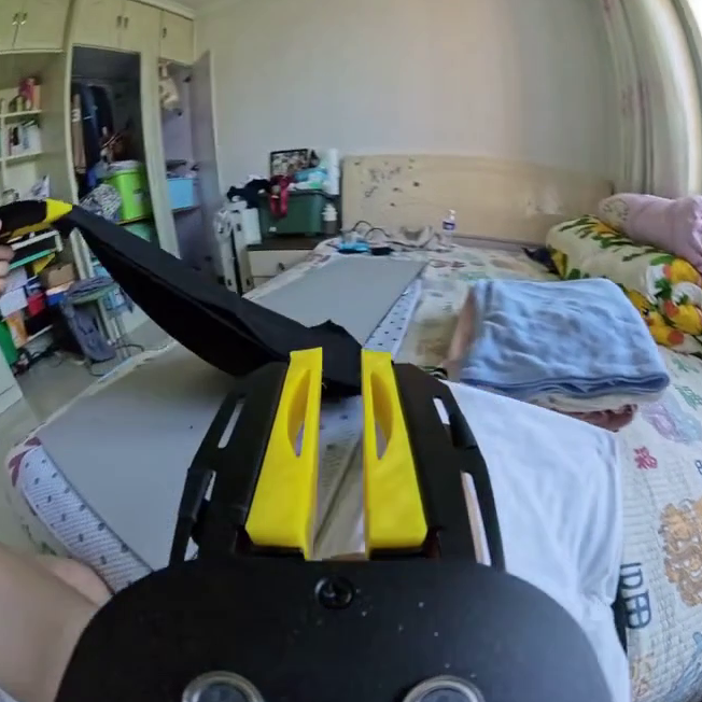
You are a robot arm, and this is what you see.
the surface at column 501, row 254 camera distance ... 2.17 m
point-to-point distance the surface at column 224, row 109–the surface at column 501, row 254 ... 3.13 m
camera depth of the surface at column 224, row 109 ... 2.49 m
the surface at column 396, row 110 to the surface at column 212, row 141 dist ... 1.99 m
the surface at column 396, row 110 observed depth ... 2.24 m
